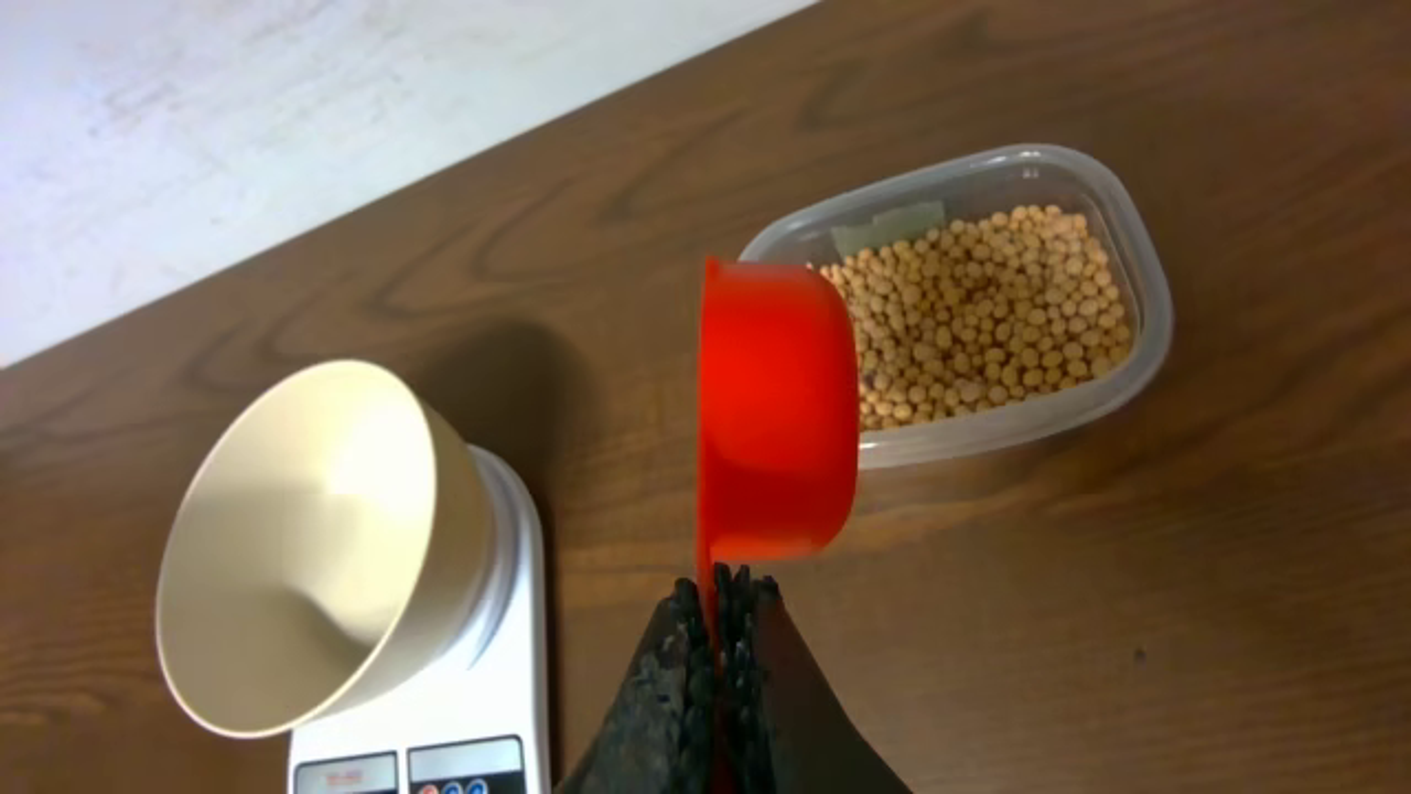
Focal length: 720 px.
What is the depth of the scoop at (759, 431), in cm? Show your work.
Actual size: about 2.3 cm
Opposite edges: (700, 431), (857, 433)
Apparent size = sqrt((857 - 700)^2 + (433 - 431)^2) = 157 px
Distance from the camera = focal length * actual size / apparent size = 720 * 2.3 / 157 = 10.5 cm
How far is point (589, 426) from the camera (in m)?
0.403
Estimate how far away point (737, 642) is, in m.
0.081
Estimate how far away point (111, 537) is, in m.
0.539
